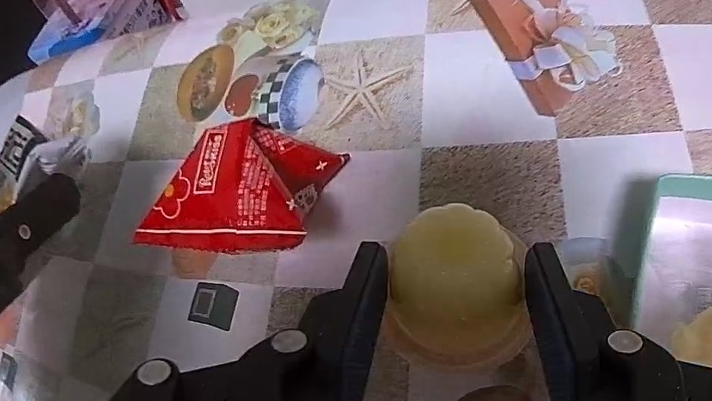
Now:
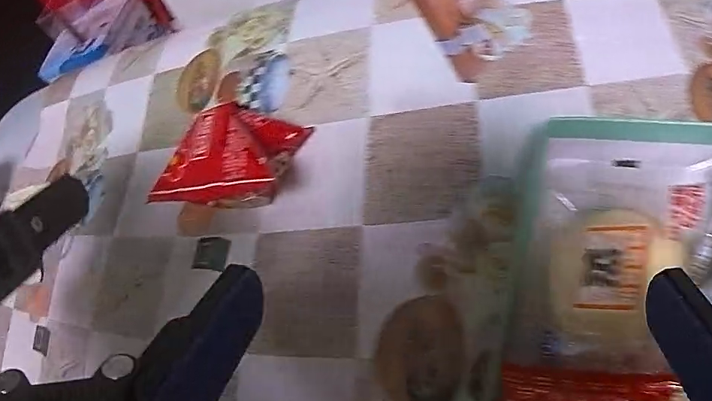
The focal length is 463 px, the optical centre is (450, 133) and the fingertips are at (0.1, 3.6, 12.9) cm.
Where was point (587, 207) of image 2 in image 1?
[705, 288]
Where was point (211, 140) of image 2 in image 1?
[220, 169]
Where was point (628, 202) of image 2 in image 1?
out of view
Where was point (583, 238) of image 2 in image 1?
out of view
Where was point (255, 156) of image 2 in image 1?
[278, 196]
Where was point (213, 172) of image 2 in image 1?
[223, 214]
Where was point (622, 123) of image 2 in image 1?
out of view
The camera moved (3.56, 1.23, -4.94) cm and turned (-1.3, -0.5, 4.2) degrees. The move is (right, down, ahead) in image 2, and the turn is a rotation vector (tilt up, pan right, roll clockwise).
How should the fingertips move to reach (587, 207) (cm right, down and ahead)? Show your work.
Match in image 1: (705, 288)
Lens distortion: too large to triangulate
Estimated depth ≈ 18.1 cm
Right of the camera ≈ 5.6 cm
Down from the camera ≈ 3.0 cm
Offset = (right, down, depth) - fingertips = (5.6, 3.0, 18.1) - (0.1, 3.6, 12.9) = (5.5, -0.6, 5.2) cm
Is that point where the fingertips would close? no
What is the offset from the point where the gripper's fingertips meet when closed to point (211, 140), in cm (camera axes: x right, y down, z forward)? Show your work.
Match in image 1: (220, 169)
Lens distortion: too large to triangulate
Estimated depth ≈ 20.9 cm
Right of the camera ≈ -11.9 cm
Down from the camera ≈ 0.3 cm
Offset = (right, down, depth) - fingertips = (-11.9, 0.3, 20.9) - (0.1, 3.6, 12.9) = (-12.0, -3.3, 8.0) cm
Is that point where the fingertips would close? no
